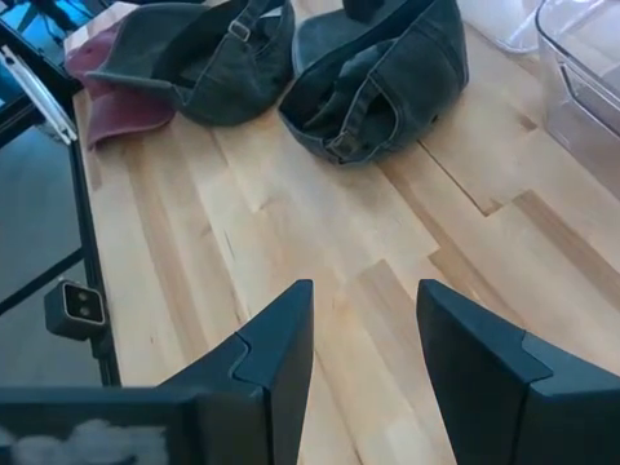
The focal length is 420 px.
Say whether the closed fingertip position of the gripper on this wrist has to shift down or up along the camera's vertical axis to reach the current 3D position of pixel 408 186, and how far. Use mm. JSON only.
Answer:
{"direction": "up", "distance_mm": 60}

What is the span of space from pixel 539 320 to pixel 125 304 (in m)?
0.390

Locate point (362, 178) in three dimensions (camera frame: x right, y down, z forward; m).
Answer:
(0.051, -0.051, 0.401)

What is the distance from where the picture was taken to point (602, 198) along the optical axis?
30.6 centimetres

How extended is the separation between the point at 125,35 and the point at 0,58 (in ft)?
0.658

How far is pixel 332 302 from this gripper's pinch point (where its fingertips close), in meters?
0.254

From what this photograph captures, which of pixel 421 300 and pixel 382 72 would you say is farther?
pixel 382 72

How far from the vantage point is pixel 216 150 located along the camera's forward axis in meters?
0.501

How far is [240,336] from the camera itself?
7.4cm

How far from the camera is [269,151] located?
46.7cm

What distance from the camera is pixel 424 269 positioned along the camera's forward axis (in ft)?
1.110

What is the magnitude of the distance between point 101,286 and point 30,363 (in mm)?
1552

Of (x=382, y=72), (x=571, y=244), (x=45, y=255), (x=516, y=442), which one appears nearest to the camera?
(x=516, y=442)

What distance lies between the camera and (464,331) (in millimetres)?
76

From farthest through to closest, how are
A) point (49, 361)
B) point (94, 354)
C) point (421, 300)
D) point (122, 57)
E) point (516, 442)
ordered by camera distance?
point (49, 361)
point (122, 57)
point (94, 354)
point (421, 300)
point (516, 442)

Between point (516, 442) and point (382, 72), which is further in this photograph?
point (382, 72)

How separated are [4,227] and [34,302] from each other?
1.900 feet

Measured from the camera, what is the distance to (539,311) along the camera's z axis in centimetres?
29.0

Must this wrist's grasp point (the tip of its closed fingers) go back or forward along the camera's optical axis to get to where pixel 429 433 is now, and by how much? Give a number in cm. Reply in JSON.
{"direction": "forward", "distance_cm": 17.7}

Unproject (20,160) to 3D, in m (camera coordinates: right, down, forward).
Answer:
(-1.599, -0.396, 2.399)

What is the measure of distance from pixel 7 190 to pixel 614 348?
2.753m

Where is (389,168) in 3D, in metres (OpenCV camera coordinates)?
(0.075, -0.060, 0.394)

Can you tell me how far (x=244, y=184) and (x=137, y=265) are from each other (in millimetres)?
147

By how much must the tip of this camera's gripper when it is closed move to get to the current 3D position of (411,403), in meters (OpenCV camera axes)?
(0.056, 0.105, 0.191)

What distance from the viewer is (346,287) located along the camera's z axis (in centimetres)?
35.9

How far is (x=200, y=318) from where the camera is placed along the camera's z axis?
1.330 ft

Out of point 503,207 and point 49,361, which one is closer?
point 503,207
